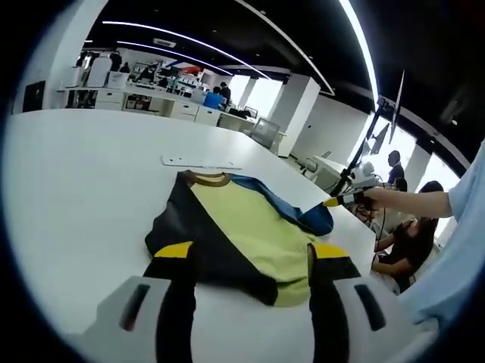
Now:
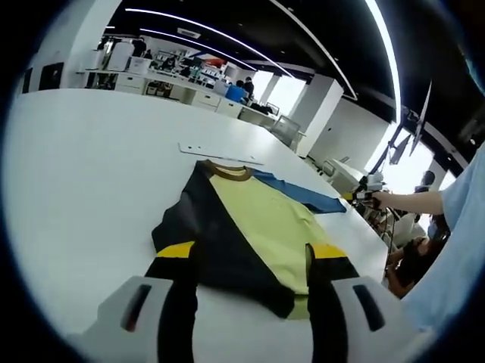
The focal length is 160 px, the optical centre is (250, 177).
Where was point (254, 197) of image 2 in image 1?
[233, 200]
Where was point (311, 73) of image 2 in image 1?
[287, 73]
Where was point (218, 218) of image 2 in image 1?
[201, 222]
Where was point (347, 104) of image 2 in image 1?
[325, 100]
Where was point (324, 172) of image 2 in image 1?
[308, 169]
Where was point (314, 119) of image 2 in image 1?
[293, 119]
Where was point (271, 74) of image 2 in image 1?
[248, 77]
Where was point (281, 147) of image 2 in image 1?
[261, 151]
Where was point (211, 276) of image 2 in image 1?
[198, 271]
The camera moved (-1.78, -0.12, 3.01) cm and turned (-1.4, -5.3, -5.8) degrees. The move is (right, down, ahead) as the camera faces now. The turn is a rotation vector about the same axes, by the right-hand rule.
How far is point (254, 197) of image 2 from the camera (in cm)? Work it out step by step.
Match in image 1: (233, 200)
Lens distortion: small
Without the rotation = (233, 200) rotated by (1.4, 5.3, 5.8) degrees = (246, 195)
Disparity in x = 246 - 254 = -8 px, too small to triangulate
Depth ≈ 35.6 cm
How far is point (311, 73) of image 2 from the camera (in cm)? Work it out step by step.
Match in image 1: (287, 73)
Lens distortion: too large to triangulate
Depth ≈ 411.5 cm
